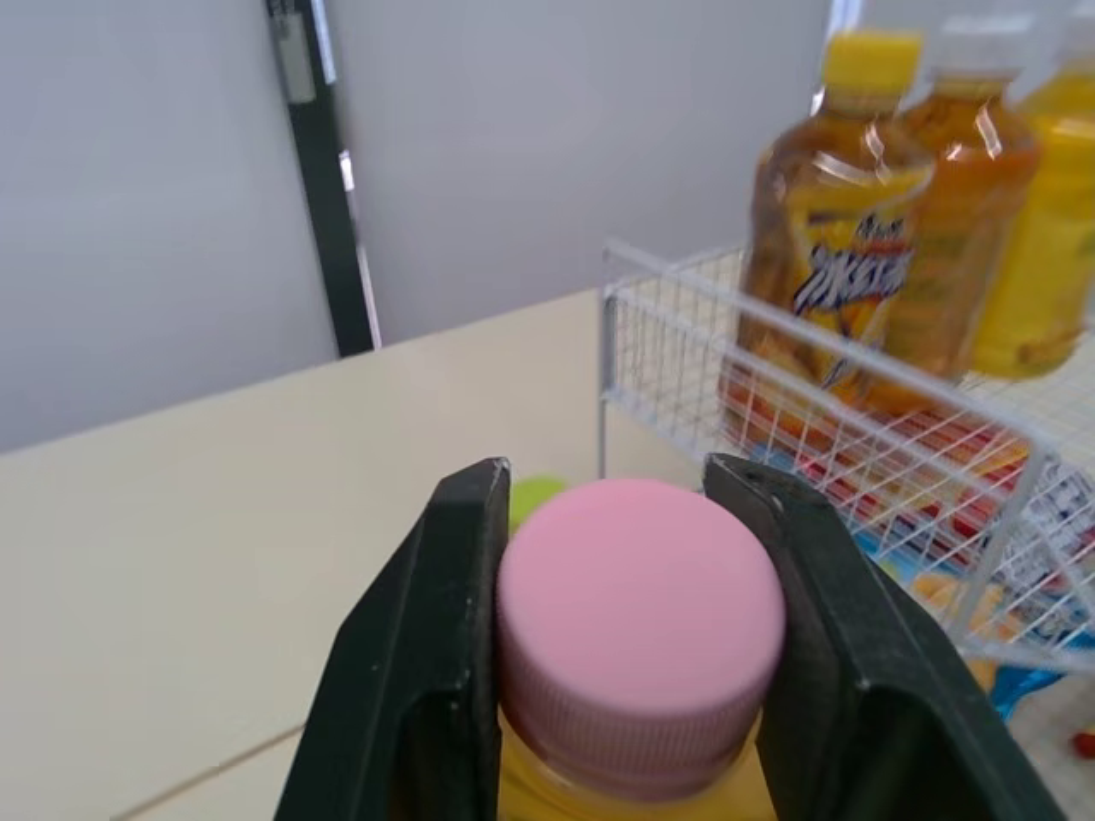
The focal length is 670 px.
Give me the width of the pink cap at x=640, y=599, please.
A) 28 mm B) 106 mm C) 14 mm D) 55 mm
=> A
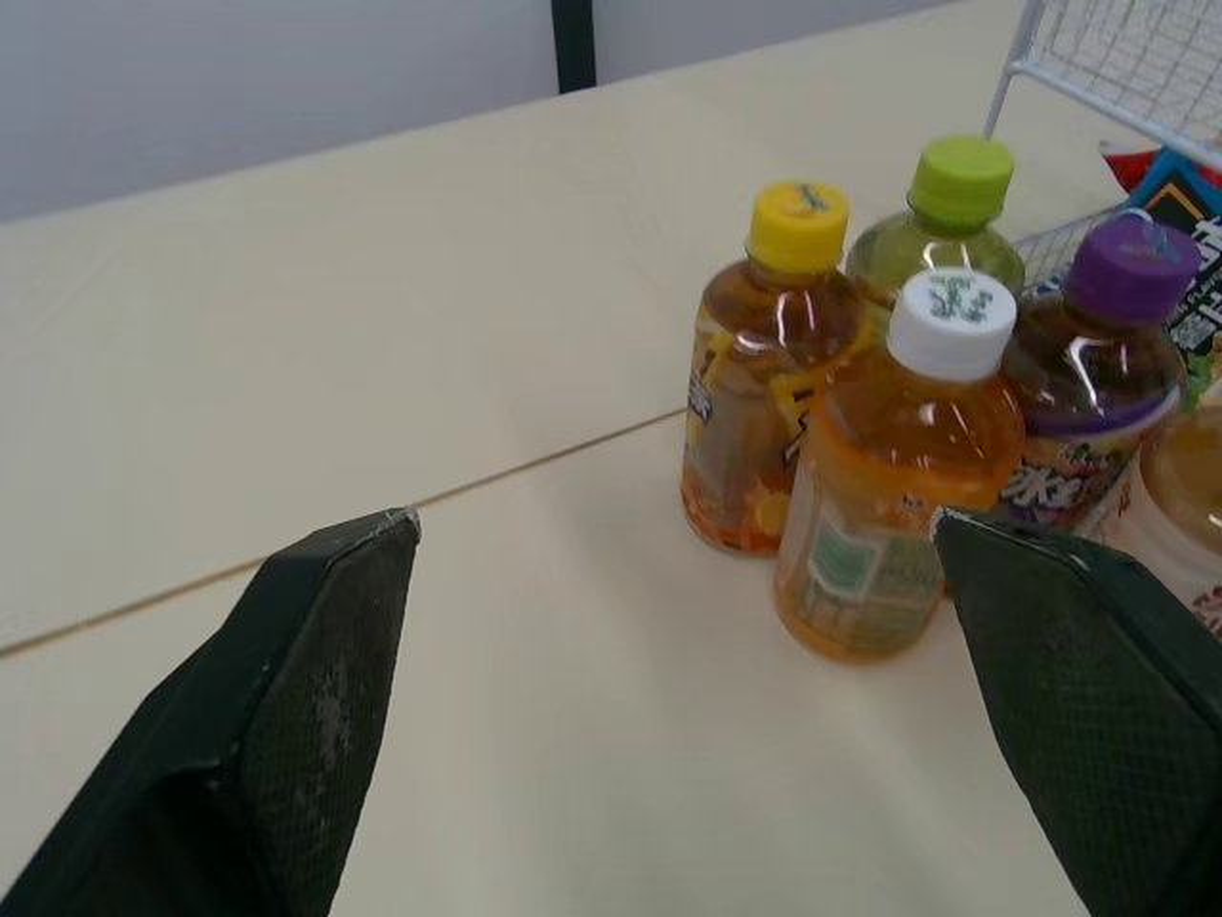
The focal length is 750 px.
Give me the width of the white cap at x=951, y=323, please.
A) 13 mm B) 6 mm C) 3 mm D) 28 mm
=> D
